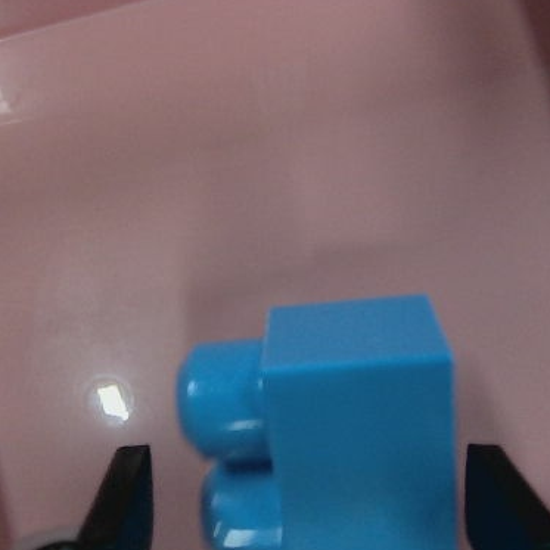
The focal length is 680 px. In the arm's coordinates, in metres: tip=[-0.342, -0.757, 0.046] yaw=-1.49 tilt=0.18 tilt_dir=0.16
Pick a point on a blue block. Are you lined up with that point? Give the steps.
Blue block: at (325, 418)
Spot straight below the gripper: (315, 466)
Offset right in the image ~ 0.001 m
Offset up in the image ~ 0.015 m
Image right, in the arm's axes = (cos(yaw), sin(yaw)) = (cos(-1.49), sin(-1.49)) = (0.081, -0.997)
Image up, in the arm's axes = (-sin(yaw), cos(yaw)) = (0.997, 0.081)
Move = offset right * image right + offset up * image up = 0.001 * (0.081, -0.997) + 0.015 * (0.997, 0.081) = (0.015, 0.000) m
New position = tip + move = (-0.342, -0.757) + (0.015, 0.000) = (-0.327, -0.757) m
Length of the move = sqrt(0.015**2 + 0.000**2) = 0.015 m
Lined up (within 0.02 m)? 0.015 < 0.02, so yes
